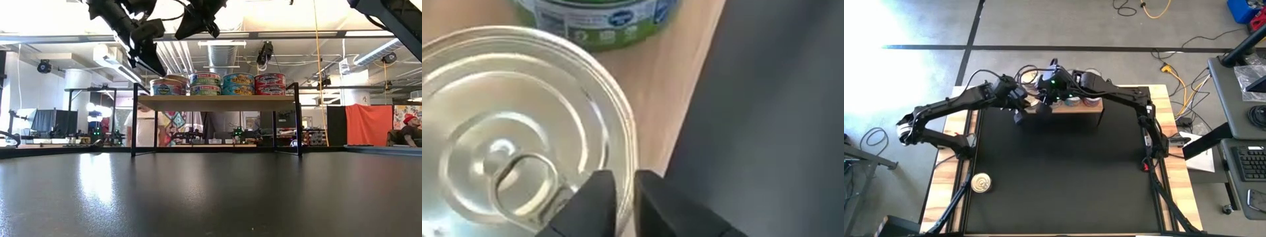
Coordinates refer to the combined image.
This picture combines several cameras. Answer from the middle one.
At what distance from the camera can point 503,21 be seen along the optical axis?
18.9cm

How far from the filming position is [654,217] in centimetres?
8.2

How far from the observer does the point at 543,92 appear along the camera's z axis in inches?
5.13

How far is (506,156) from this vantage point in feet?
0.415

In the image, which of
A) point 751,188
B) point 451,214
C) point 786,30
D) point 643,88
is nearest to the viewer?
point 451,214

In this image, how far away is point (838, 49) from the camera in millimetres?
355

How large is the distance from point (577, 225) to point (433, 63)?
0.261 feet

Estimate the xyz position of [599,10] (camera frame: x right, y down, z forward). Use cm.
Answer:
(-1.3, -4.0, 16.0)

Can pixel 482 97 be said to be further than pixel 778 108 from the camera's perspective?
No

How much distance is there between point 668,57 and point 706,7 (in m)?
0.033

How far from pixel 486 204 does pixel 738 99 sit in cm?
24.9

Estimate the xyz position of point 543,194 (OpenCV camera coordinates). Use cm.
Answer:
(-2.6, 2.2, 12.4)

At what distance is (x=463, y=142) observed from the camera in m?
0.126

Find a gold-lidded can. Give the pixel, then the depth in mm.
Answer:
(486, 156), 126 mm

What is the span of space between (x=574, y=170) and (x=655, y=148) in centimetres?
5.8

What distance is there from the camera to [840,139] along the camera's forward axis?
32.7 centimetres

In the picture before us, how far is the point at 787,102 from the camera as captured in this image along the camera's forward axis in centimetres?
33.9
